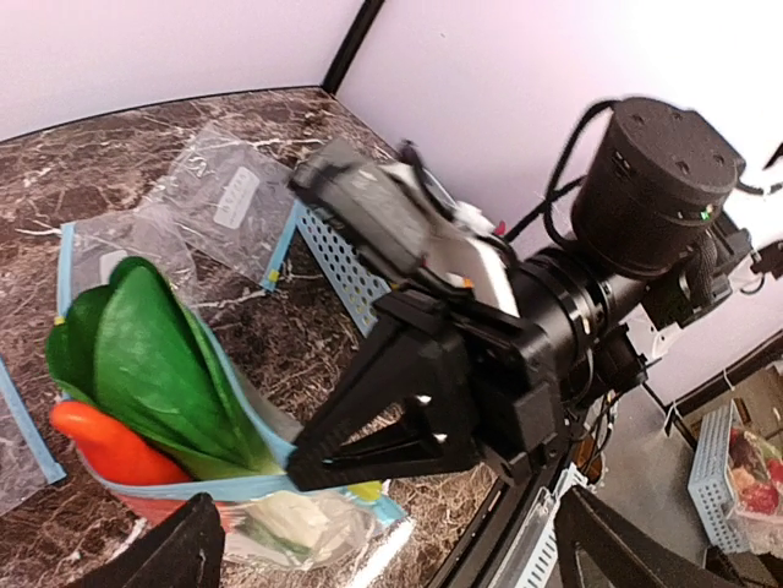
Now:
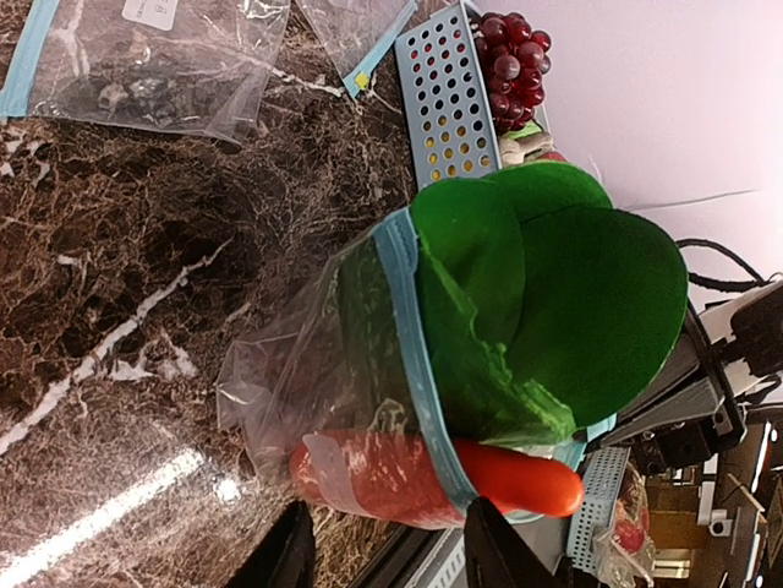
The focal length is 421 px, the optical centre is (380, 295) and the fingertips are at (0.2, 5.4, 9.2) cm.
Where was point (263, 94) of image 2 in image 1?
[208, 324]
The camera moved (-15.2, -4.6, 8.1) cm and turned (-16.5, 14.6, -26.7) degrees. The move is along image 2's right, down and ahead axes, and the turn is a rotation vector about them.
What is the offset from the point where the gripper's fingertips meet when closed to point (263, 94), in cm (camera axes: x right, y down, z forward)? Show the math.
Same point in image 1: (208, 324)
Lens distortion: significant, but it mostly cancels in the depth
Without the rotation = (208, 324) rotated by (16.5, -14.6, 26.7) degrees = (92, 72)
Shift in x = 92 - 263 = -171 px
Pixels from centre = 92 - 380 = -288 px
Depth = (focal length * move right - pixels from centre * move ahead) / shift = (421 * (-15.2) - (-288) * 8.1) / (-171) = (-6399.2 - (-2332.8)) / (-171) = -4066.4 / (-171) = 23.8 cm
Right of the camera ~ -7.4 cm
Down from the camera ~ -12.7 cm
From the fingertips = (right, down, depth) - fingertips = (-7.4, -12.7, 23.8) - (0.2, 5.4, 9.2) = (-7.6, -18.1, 14.6) cm
If I closed now, would that point be between the fingertips? no
